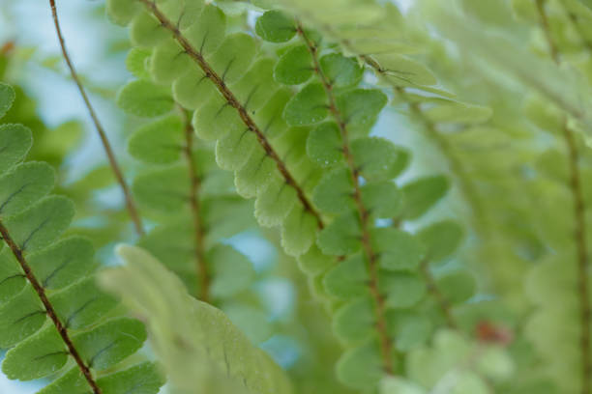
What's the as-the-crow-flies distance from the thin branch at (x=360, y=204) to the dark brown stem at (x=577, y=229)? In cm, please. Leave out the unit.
7.8

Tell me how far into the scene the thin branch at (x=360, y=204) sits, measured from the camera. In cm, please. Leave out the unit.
22.0

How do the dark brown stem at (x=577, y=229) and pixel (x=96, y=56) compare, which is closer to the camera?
dark brown stem at (x=577, y=229)

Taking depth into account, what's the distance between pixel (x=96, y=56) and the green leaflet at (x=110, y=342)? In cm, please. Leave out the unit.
14.9

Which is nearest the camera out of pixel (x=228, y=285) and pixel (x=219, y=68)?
pixel (x=219, y=68)

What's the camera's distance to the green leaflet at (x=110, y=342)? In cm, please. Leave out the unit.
20.0

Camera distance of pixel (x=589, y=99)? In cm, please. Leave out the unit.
19.7

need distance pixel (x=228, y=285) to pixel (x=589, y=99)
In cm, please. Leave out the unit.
10.4

